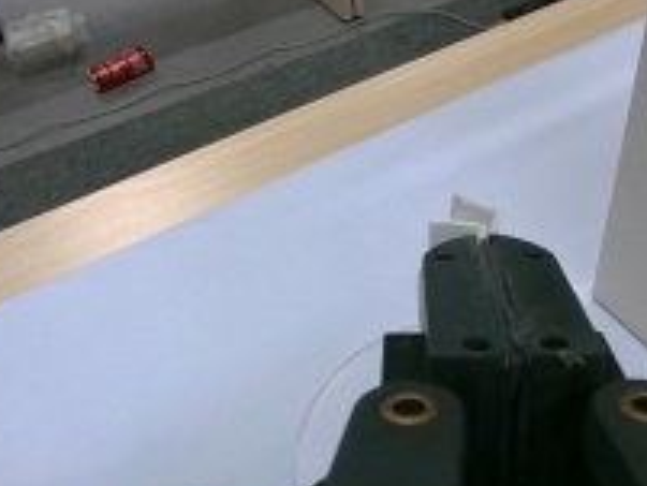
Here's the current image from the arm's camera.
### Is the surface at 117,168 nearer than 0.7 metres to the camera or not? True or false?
False

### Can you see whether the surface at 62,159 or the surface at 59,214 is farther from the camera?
surface at 62,159

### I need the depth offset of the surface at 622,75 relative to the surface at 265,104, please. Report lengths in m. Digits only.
-1.18

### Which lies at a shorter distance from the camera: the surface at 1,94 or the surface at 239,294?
surface at 239,294

